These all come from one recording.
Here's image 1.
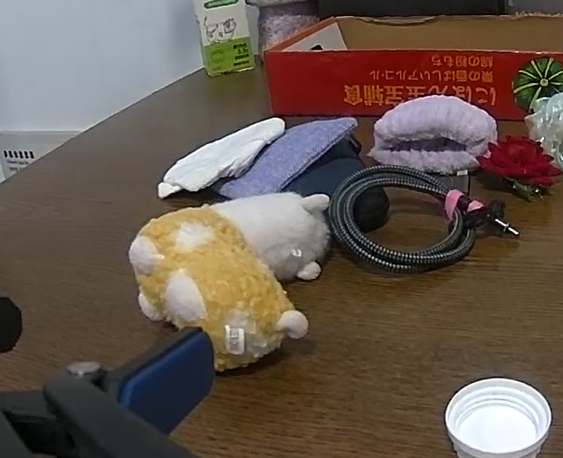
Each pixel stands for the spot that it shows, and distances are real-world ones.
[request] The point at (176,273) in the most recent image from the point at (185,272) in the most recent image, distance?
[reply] Roughly 0.5 cm.
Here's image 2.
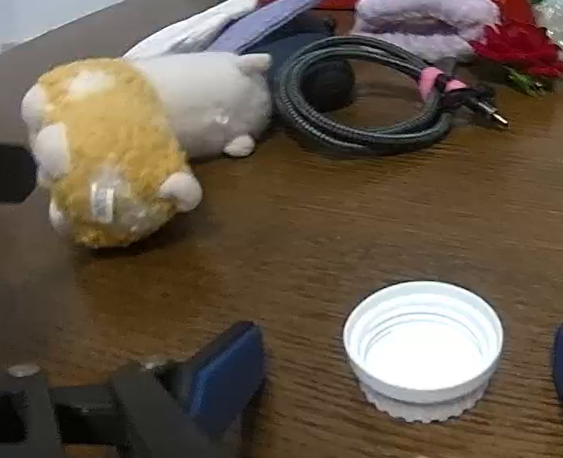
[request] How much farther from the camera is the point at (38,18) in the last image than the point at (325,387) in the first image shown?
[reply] 98.3 cm.
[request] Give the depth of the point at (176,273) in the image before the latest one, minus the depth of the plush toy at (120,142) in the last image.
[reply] 7.4 cm.
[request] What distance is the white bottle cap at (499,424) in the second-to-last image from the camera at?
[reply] Roughly 21.6 cm.
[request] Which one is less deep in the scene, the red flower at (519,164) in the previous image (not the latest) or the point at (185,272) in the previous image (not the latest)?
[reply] The point at (185,272) in the previous image (not the latest).
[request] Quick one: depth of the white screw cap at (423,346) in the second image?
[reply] Roughly 15.2 cm.
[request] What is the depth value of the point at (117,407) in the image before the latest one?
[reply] Roughly 8.2 cm.
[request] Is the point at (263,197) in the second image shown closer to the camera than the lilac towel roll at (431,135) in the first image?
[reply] Yes.
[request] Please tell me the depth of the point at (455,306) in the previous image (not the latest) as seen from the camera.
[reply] Roughly 31.0 cm.
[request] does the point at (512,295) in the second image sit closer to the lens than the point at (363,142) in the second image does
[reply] Yes.
